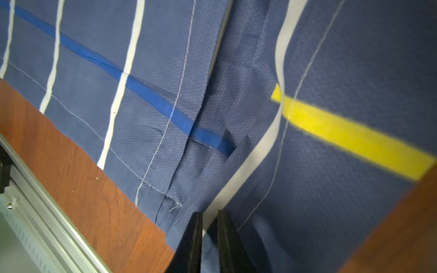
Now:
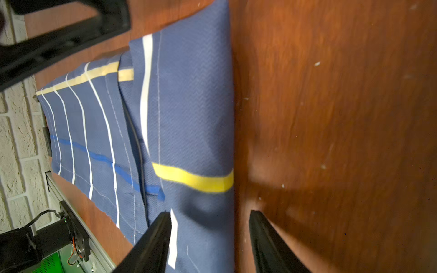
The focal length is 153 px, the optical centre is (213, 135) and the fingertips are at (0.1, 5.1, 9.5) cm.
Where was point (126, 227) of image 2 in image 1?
[123, 172]
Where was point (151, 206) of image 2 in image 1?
[190, 158]
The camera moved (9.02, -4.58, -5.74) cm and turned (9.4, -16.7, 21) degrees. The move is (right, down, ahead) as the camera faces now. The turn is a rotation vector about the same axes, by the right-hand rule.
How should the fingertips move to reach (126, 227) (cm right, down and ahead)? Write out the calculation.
Match in image 1: (123, 172)
Lens distortion: small
With the camera's turn undone = (123, 172) rotated by (-9.4, 16.7, -21) degrees = (193, 216)
Disparity in x = 193 - 126 = 67 px
Pixels from centre = 193 - 213 = -20 px
Depth = (focal length × move right - pixels from centre × move ahead) / disparity = (153 × 9.02 - (-20) × (-5.74)) / 67 = (1380.06 - 114.8) / 67 = 1265.26 / 67 = 18.9 cm
Right of the camera ≈ -10.7 cm
Down from the camera ≈ 10.6 cm
From the fingertips = (right, down, depth) - fingertips = (-10.7, 10.6, 18.9) - (0.1, 5.1, 9.5) = (-10.8, 5.5, 9.4) cm
Would the fingertips close on that exact spot? no
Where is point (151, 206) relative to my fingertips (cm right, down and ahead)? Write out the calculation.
Match in image 1: (190, 158)
Lens distortion: small
With the camera's turn undone = (190, 158) rotated by (-9.4, 16.7, -21) degrees = (249, 183)
Disparity in x = 249 - 151 = 98 px
Pixels from centre = 249 - 213 = 36 px
Depth = (focal length × move right - pixels from centre × move ahead) / disparity = (153 × 9.02 - 36 × (-5.74)) / 98 = (1380.06 - (-206.64)) / 98 = 1586.7 / 98 = 16.2 cm
Right of the camera ≈ -6.6 cm
Down from the camera ≈ 7.0 cm
From the fingertips = (right, down, depth) - fingertips = (-6.6, 7.0, 16.2) - (0.1, 5.1, 9.5) = (-6.7, 1.9, 6.7) cm
Would the fingertips close on that exact spot? no
